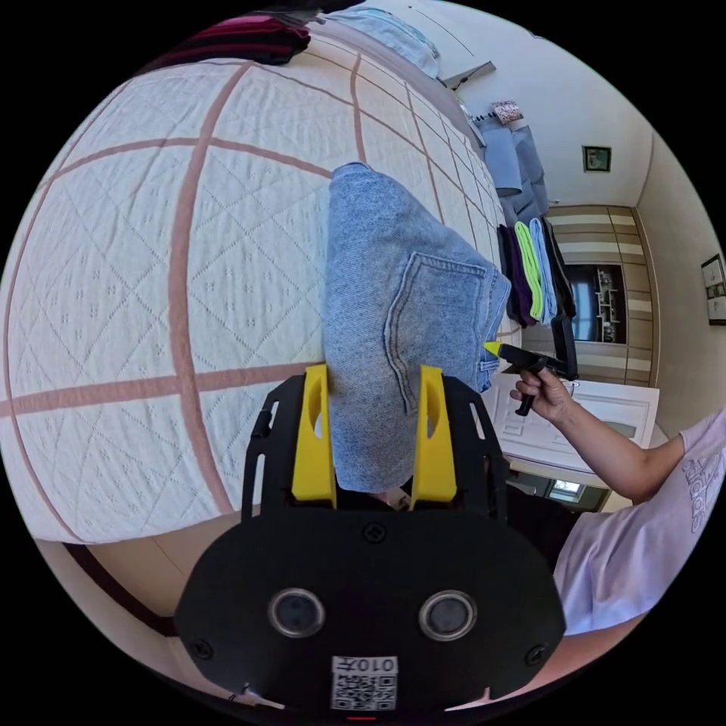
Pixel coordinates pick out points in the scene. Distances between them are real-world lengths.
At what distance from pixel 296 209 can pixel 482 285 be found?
0.905 feet

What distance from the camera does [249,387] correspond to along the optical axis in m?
0.162

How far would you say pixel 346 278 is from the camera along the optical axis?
0.171 metres

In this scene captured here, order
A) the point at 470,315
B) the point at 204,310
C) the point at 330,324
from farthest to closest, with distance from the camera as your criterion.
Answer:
the point at 470,315 > the point at 330,324 > the point at 204,310

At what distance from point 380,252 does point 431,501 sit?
0.180 metres

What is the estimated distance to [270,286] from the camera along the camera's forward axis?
16.6cm

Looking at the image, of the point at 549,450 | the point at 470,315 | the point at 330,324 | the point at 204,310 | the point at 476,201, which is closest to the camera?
the point at 204,310

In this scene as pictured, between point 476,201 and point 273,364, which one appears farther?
point 476,201

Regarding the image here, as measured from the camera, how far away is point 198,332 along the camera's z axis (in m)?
0.131

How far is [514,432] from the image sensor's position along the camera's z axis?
235.9cm

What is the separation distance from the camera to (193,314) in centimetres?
12.7

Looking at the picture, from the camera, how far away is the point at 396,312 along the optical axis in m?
0.189

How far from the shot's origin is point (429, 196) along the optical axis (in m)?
0.334

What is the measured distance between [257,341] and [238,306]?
33 millimetres

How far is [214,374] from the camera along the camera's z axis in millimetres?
142

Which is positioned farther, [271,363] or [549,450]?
[549,450]

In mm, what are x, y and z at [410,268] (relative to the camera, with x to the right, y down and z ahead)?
(43, -97, 188)

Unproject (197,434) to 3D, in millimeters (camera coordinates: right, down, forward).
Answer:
(-135, 53, 134)

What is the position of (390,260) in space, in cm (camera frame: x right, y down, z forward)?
(2.2, -9.7, 17.4)

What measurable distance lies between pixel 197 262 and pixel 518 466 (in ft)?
11.167

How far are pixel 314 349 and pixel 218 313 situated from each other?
3.68 inches

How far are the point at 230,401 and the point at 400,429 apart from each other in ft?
0.535
